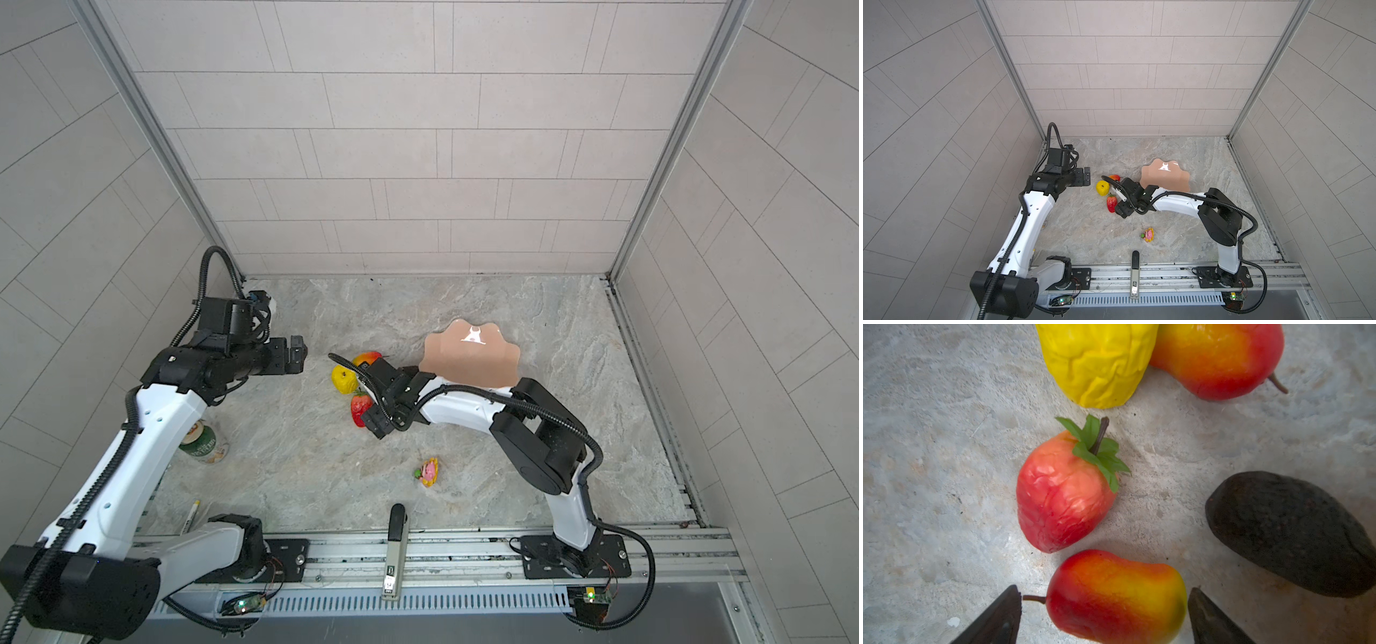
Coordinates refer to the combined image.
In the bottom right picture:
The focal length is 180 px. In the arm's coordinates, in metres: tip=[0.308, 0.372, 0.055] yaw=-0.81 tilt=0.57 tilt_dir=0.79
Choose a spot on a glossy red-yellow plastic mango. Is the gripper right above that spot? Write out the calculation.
Glossy red-yellow plastic mango: pixel (1117, 598)
Spot straight below the gripper: (1111, 593)
Offset right in the picture ≈ 0.003 m
Offset up in the picture ≈ -0.001 m
Picture right, in the arm's axes = (cos(yaw), sin(yaw)) = (cos(-0.81), sin(-0.81)) = (0.689, -0.724)
Picture up, in the arm's axes = (-sin(yaw), cos(yaw)) = (0.724, 0.689)
Move = offset right × picture right + offset up × picture up = 0.003 × (0.689, -0.724) + (-0.001) × (0.724, 0.689) = (0.001, -0.003) m
Goal = tip + move = (0.308, 0.372) + (0.001, -0.003) = (0.309, 0.369) m
Distance to move = √(0.001² + (-0.003)²) = 0.003 m
Lined up (within 0.02 m)? 0.003 < 0.02, so yes
